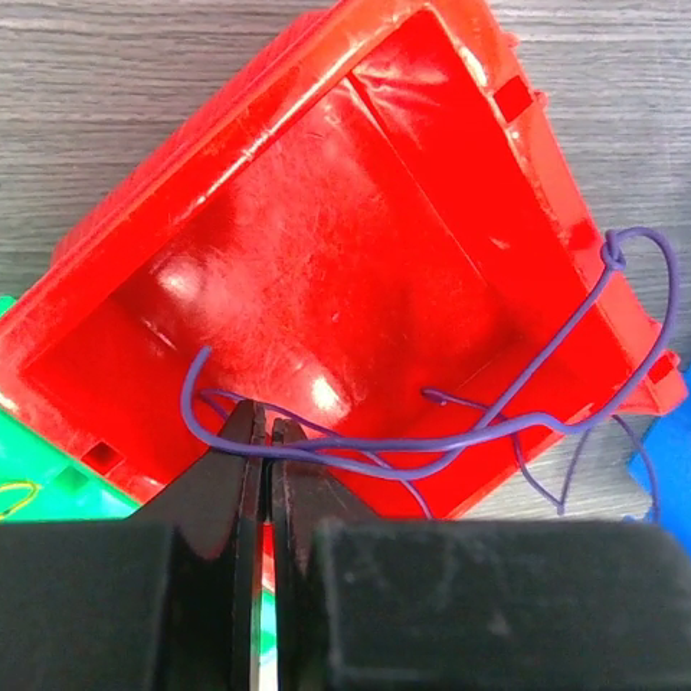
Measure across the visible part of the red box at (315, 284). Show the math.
Actual size ≈ 11.8 cm
Edges: (111, 480), (527, 83)
Apparent size = √((527 − 111)² + (480 − 83)²) = 575 px
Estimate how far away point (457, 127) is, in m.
0.141
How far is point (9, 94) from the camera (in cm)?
16.8
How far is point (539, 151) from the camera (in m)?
0.127
